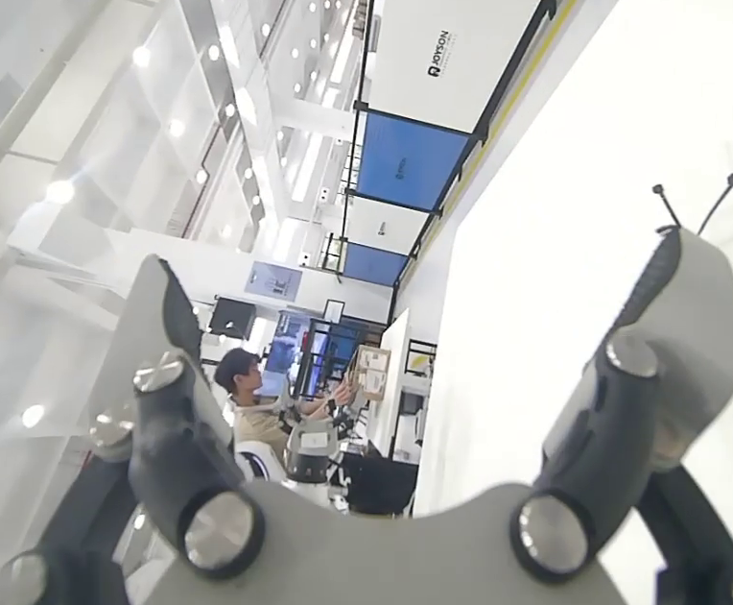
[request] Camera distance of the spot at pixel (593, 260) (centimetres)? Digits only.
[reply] 36.5
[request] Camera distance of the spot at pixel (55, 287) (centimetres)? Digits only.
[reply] 419.7
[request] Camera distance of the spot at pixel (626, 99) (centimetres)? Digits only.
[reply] 34.3
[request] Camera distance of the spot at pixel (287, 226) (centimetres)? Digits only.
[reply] 568.5
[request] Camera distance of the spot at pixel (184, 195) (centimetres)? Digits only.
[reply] 564.8
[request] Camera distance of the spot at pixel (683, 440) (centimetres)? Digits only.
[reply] 7.8
